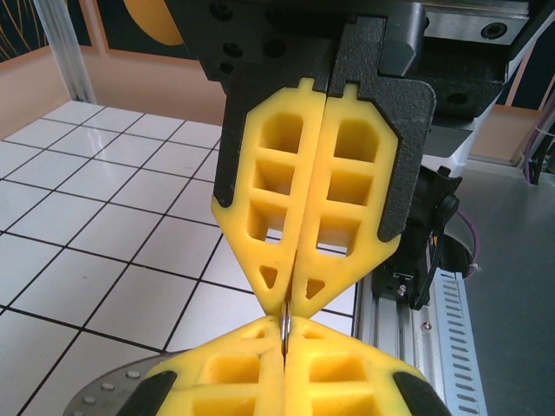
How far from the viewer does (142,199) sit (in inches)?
21.85

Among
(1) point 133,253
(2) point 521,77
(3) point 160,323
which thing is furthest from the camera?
(2) point 521,77

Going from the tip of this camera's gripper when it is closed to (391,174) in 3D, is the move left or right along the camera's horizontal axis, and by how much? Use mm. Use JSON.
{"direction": "right", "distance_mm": 28}

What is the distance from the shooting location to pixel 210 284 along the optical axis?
17.27 inches

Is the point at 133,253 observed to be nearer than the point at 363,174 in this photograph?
No

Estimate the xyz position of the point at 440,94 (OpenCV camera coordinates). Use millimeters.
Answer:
(55, -38, 113)

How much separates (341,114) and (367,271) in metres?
0.041

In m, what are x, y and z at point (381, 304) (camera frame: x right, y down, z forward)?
(0.132, 0.119, 0.429)

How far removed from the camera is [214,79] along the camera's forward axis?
130mm

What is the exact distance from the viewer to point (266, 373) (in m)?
0.064

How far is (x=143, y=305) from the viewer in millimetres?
411

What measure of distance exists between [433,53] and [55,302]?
464 mm

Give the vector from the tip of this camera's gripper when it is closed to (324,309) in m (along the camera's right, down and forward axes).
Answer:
(0.058, 0.088, 0.325)

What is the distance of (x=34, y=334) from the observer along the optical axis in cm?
37.8

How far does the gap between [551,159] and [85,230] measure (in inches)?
32.12

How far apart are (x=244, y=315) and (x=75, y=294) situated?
0.210 m

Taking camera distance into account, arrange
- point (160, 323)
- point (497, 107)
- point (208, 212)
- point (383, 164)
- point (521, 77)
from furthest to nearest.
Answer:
point (497, 107) > point (521, 77) > point (208, 212) > point (160, 323) > point (383, 164)

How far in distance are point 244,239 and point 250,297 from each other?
13.81 inches

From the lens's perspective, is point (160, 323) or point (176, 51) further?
point (176, 51)

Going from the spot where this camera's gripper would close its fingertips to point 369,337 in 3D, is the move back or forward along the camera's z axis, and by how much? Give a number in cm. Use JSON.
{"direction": "forward", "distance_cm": 30.0}

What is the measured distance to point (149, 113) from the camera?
0.852 meters

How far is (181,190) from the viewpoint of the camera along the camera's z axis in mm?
577

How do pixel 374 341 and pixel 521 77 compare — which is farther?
pixel 521 77

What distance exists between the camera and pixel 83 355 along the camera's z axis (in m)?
0.362

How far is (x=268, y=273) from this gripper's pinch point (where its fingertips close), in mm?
17

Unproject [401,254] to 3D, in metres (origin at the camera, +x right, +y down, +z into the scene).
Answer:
(0.168, 0.059, 0.456)

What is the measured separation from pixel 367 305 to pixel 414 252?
0.097 m
